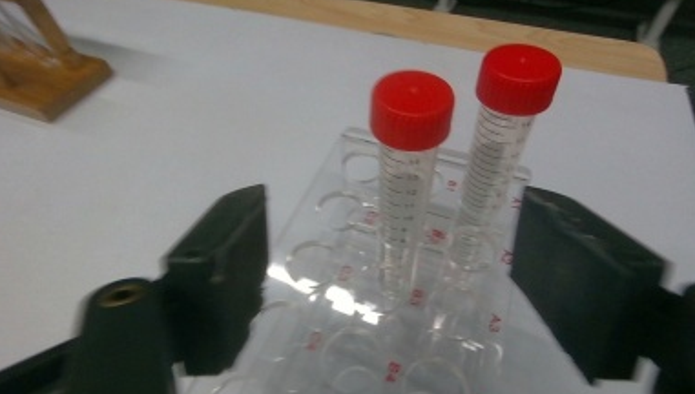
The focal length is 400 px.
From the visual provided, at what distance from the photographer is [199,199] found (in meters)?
0.245

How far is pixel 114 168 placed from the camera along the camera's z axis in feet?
0.874

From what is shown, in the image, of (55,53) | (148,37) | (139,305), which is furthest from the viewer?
(148,37)

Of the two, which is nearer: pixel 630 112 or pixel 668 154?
pixel 668 154

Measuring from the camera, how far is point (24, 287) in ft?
0.697

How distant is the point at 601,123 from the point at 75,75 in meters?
0.397

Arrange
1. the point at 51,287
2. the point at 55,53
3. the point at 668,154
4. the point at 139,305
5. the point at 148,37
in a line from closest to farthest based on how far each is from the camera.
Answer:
1. the point at 139,305
2. the point at 51,287
3. the point at 668,154
4. the point at 55,53
5. the point at 148,37

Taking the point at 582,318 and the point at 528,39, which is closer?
the point at 582,318

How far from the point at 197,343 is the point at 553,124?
0.275 m

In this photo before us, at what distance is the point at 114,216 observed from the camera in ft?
0.788

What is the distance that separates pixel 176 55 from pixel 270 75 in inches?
3.85

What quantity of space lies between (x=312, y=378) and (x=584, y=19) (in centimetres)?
181.9

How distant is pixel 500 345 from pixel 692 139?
0.673 ft

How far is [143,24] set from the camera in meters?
0.392

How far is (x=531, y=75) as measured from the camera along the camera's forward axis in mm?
101

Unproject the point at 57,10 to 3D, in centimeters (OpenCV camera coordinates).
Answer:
(-31.0, -20.0, 42.1)

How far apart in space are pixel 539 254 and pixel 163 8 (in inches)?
17.90

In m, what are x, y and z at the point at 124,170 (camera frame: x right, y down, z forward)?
(-0.148, -0.018, 0.264)

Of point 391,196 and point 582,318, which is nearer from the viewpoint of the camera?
point 582,318

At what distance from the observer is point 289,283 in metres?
0.206

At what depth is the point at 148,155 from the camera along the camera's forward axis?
272 millimetres

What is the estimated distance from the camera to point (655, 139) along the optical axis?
0.259 m

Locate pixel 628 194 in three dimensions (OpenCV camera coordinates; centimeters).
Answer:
(16.7, -0.2, 23.2)
